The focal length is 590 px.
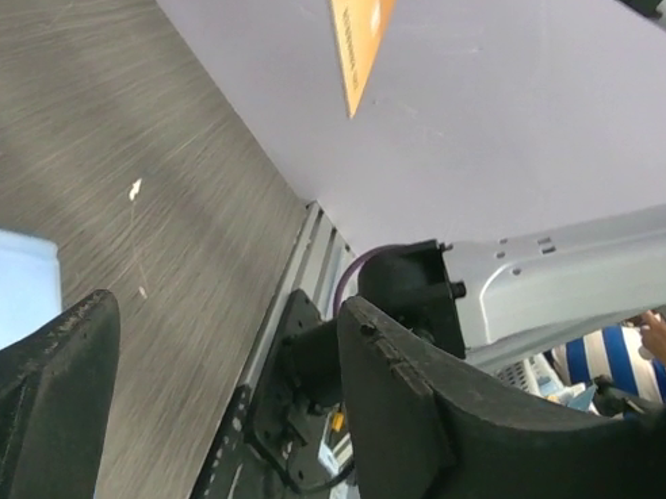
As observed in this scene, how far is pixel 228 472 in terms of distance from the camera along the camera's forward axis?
36.1 centimetres

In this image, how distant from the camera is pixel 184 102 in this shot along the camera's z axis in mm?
568

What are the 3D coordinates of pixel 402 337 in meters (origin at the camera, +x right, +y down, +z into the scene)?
(0.012, 0.016, 0.113)

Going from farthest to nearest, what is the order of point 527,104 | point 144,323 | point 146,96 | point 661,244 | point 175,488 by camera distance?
point 527,104
point 146,96
point 661,244
point 144,323
point 175,488

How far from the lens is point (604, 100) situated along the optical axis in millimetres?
656

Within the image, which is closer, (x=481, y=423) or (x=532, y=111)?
(x=481, y=423)

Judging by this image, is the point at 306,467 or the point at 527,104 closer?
the point at 306,467

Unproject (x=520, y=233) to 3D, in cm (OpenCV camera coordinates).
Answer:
(21.8, -2.0, 73.7)

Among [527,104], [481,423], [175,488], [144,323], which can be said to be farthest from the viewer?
[527,104]

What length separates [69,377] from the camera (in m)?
0.095

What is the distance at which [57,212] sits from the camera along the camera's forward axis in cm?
33.4

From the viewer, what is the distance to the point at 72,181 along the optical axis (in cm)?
35.9

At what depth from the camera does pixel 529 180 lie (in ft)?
2.316

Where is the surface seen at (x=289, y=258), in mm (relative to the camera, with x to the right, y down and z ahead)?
(-47, 10, 604)

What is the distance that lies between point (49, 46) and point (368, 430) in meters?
0.411

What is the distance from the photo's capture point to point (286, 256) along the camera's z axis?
59.8 cm

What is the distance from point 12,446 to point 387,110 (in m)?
0.646

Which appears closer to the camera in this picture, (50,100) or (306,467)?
(50,100)

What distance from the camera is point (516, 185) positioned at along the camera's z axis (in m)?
0.710

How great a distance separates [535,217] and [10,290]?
0.609 meters

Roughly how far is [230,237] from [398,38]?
0.980 feet

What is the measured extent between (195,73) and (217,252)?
25.1 centimetres

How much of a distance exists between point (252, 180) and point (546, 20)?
338mm
